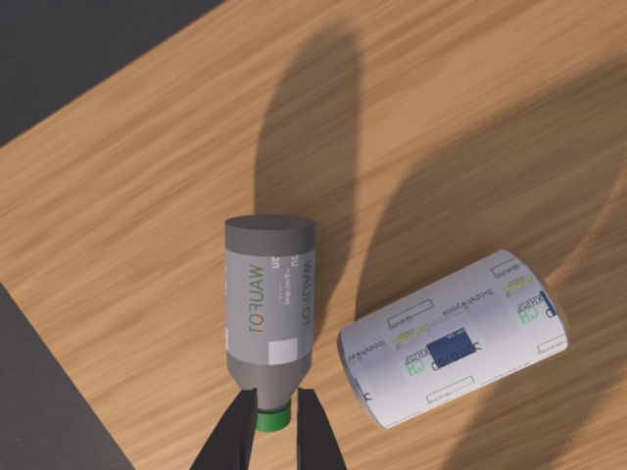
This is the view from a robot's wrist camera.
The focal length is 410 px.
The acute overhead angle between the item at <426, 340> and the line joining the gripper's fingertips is 29 degrees.
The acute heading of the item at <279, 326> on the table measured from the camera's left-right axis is 88 degrees.
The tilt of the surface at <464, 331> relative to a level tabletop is 27 degrees.
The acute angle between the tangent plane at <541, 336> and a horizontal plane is 8 degrees.
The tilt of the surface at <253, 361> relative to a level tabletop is 12 degrees.
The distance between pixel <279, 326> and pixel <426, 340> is 8.3 centimeters.
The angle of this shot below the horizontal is 78 degrees.
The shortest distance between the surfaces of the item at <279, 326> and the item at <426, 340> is 1.5 centimeters.
